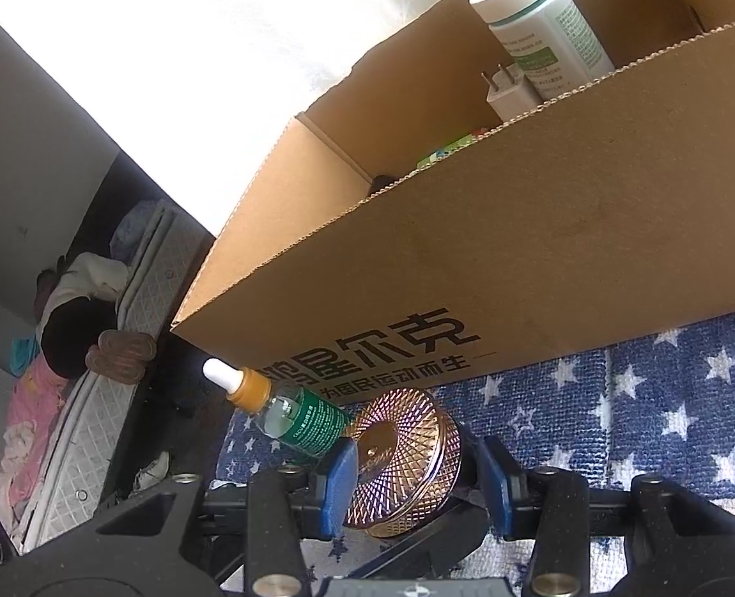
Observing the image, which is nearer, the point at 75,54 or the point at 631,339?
the point at 631,339

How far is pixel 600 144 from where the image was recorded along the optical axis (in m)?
0.10

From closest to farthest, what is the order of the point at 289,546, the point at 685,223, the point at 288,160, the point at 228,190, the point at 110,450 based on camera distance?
the point at 289,546 → the point at 685,223 → the point at 288,160 → the point at 228,190 → the point at 110,450

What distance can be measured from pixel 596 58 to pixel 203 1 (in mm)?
480

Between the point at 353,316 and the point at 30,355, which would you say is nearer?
the point at 353,316

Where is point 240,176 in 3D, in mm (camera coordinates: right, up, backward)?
(-145, 139, -517)

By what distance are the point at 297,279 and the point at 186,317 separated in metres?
0.09

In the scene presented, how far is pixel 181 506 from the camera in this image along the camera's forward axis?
0.08 metres

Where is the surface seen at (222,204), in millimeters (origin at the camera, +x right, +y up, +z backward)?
(-154, 101, -485)

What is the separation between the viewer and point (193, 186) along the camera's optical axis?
1.495 feet

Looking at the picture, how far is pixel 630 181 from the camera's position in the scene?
0.11 m

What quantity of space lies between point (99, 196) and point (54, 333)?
1036 mm

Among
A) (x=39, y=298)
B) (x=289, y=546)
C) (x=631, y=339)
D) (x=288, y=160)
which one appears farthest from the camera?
(x=39, y=298)

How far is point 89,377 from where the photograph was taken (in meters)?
1.61

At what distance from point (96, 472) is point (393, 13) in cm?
172.7

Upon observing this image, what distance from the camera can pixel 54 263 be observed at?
109.94 inches

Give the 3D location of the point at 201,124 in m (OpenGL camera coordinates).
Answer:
(-0.189, 0.195, -0.488)

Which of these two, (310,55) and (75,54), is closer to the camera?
(75,54)

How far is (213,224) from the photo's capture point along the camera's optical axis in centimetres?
46.4

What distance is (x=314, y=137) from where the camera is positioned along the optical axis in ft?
1.22

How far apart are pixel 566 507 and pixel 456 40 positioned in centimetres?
29.8

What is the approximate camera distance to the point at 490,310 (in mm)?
171

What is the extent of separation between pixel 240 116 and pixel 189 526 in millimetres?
534
